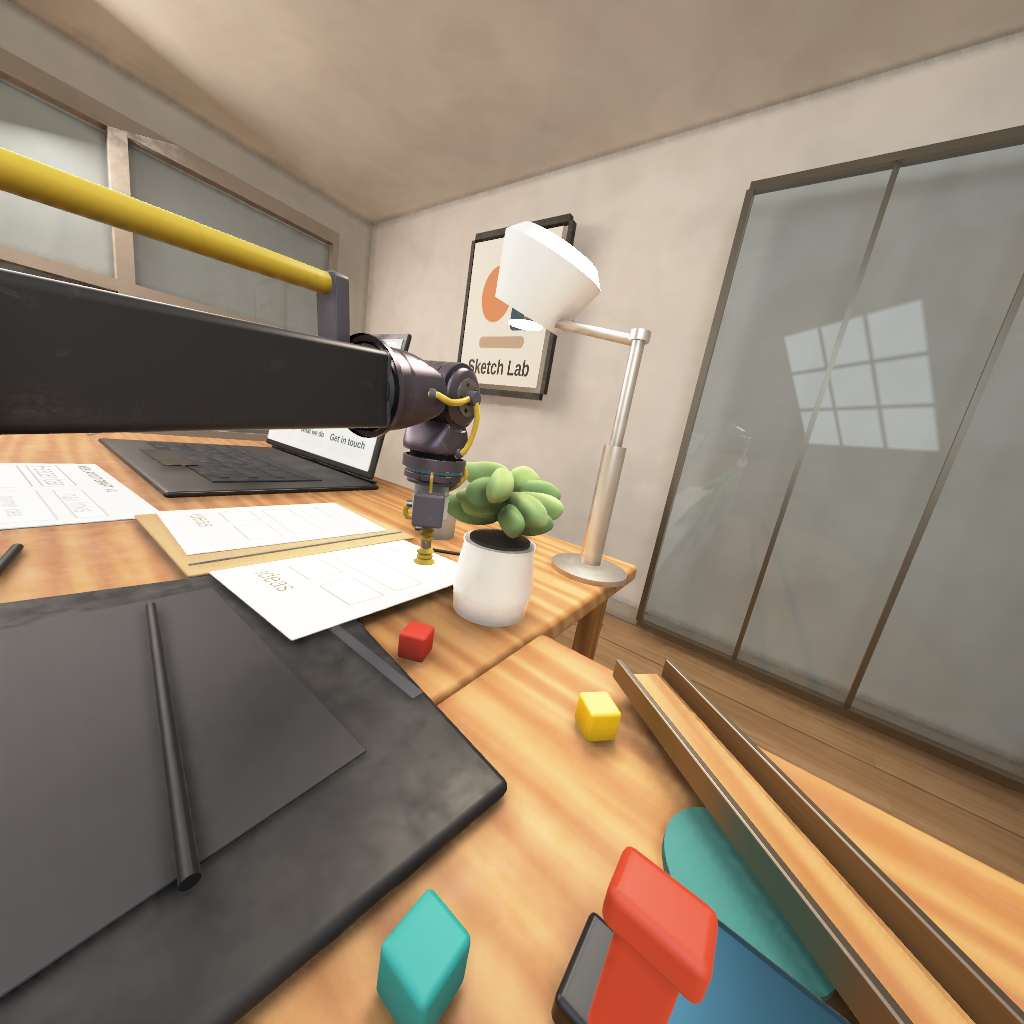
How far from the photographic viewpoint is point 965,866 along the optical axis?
1.028 feet

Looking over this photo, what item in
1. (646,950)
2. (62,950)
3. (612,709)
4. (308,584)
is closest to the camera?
(646,950)

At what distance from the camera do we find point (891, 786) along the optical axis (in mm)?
1346

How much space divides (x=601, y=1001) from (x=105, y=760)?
0.354m

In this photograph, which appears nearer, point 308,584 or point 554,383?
point 308,584

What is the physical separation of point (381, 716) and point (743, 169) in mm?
2690

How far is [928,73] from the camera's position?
1.439 m

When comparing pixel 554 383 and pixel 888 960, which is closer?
pixel 888 960

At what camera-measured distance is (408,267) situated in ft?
10.609

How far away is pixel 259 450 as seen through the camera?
1709mm

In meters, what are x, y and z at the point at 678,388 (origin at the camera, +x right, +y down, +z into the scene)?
(0.933, -0.692, 2.052)

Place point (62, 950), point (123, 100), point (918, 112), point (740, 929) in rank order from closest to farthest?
1. point (62, 950)
2. point (740, 929)
3. point (918, 112)
4. point (123, 100)

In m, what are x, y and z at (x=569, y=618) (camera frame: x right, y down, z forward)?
(0.105, 0.194, 0.667)

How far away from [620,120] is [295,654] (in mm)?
2810

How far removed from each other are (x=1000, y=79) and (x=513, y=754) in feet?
8.973

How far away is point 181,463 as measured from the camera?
3.800 ft

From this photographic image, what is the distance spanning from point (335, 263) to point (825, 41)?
10.940ft

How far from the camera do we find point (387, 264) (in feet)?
11.131

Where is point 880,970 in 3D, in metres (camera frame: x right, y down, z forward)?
(0.214, 0.267, 0.213)

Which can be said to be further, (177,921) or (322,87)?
(322,87)

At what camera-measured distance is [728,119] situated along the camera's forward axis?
1.820 meters

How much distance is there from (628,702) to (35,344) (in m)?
0.537

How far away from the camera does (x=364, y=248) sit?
3.471 m
